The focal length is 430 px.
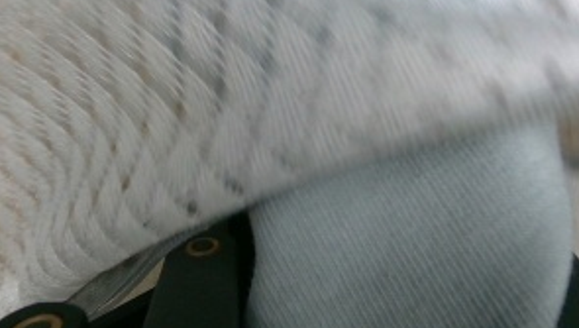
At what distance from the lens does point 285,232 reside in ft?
0.233

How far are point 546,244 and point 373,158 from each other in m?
0.027

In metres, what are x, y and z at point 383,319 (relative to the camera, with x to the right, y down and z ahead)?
(0.014, 0.023, 0.063)

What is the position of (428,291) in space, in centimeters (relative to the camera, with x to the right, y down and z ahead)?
(2.0, 1.9, 6.2)

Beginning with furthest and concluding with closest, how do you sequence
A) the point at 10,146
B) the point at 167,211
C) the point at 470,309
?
the point at 10,146 → the point at 167,211 → the point at 470,309

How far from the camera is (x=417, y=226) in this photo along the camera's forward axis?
0.063 metres

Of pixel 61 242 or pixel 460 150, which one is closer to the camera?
pixel 460 150

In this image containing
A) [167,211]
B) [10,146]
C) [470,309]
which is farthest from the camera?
[10,146]

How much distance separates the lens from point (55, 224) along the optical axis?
0.356 feet

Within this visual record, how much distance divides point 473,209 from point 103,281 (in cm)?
8.6

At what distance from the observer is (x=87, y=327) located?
6.5 cm

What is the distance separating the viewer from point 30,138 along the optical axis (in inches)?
4.66

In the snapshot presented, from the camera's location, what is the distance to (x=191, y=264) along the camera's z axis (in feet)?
0.241

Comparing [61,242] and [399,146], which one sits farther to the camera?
[61,242]

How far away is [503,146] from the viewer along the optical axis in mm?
62

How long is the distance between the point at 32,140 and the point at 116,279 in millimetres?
47

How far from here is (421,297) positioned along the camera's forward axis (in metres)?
0.062

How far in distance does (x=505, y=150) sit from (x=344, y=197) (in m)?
0.025

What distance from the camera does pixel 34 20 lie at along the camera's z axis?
12.7cm

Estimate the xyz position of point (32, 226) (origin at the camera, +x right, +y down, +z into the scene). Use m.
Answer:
(-0.067, 0.016, 0.113)

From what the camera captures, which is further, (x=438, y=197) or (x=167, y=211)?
(x=167, y=211)
